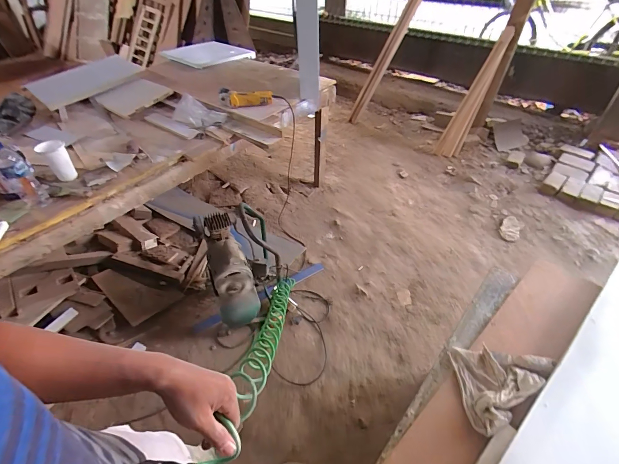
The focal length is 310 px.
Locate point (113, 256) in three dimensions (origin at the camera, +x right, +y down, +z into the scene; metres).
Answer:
(-1.046, 0.131, 1.679)

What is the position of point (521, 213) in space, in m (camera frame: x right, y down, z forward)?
(1.420, -0.126, 2.109)

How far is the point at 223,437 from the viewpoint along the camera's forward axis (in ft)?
1.390

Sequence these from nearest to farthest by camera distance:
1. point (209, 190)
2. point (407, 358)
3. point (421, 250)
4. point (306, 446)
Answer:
1. point (306, 446)
2. point (407, 358)
3. point (421, 250)
4. point (209, 190)

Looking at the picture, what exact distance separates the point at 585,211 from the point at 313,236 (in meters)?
1.755

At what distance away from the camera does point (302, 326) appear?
5.292 ft

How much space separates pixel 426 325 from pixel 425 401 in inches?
38.26

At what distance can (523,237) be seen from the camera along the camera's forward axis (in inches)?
77.66

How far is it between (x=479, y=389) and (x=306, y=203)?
1677 mm

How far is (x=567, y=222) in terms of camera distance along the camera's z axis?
2.020 meters

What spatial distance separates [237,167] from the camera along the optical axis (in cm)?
229.9

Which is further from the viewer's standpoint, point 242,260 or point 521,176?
point 521,176

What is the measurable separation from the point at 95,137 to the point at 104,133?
42mm

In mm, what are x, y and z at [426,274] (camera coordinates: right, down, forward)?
(675, 244, 1816)

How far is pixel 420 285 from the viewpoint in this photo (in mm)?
1722

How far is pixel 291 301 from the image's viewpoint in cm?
167.1

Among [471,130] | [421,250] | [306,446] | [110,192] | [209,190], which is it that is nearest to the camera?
[110,192]

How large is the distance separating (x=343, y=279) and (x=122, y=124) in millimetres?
1362

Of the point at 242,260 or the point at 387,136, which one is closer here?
the point at 242,260

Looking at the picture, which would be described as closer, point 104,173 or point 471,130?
point 104,173

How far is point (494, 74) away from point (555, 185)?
935 mm

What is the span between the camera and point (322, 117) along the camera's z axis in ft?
6.406

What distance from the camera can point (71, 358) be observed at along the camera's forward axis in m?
0.387
